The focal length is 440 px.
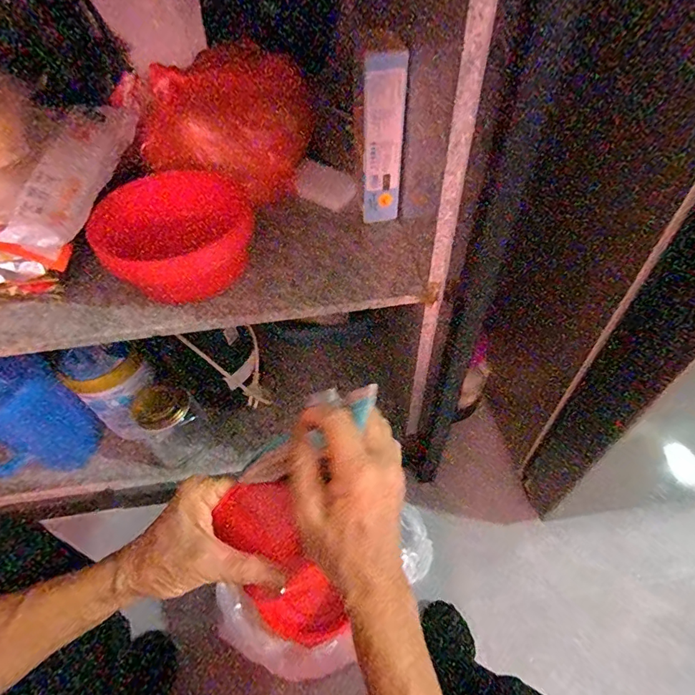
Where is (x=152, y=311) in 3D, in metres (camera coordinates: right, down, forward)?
(-0.223, -0.041, 0.504)

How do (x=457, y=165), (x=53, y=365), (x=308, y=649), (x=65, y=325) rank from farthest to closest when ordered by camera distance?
1. (x=53, y=365)
2. (x=308, y=649)
3. (x=65, y=325)
4. (x=457, y=165)

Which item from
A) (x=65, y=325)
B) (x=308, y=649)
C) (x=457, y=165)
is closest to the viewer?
(x=457, y=165)

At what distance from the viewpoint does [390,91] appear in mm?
468

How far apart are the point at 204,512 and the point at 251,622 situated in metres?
0.418

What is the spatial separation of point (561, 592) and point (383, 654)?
615mm

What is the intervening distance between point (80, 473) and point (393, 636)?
0.747 m

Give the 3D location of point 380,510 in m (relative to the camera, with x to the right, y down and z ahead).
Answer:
(0.020, 0.098, 0.265)

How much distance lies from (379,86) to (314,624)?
677mm

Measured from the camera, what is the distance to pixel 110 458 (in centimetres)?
79.6

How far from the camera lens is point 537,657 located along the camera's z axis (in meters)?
0.688

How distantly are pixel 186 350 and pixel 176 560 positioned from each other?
0.502 meters

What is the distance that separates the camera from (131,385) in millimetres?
727

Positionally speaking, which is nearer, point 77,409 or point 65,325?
point 65,325

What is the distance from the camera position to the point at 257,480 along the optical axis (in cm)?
30.7

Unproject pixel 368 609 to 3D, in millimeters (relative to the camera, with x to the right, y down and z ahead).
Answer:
(12, 151, 255)

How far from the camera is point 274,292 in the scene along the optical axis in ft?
1.682

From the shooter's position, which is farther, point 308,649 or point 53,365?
point 53,365

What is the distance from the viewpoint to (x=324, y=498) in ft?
0.885

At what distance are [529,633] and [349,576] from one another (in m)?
0.614

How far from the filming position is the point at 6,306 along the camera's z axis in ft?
1.708

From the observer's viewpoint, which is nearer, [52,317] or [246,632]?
[52,317]

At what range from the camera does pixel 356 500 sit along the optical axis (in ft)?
0.851
